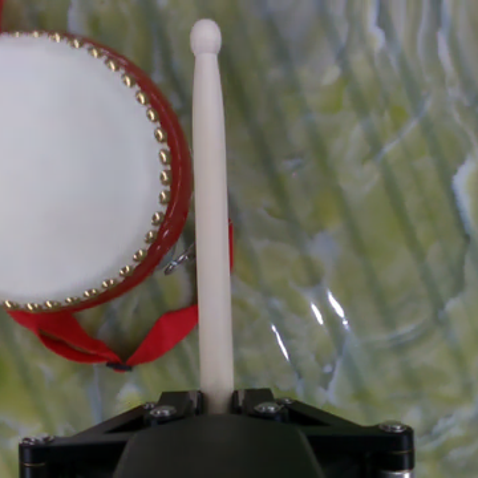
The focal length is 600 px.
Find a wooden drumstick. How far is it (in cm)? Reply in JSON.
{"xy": [213, 357], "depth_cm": 17.1}
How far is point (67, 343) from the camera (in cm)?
46.7
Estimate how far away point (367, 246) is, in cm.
46.5
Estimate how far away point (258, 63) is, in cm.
45.2
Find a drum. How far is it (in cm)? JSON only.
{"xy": [43, 166], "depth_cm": 34.9}
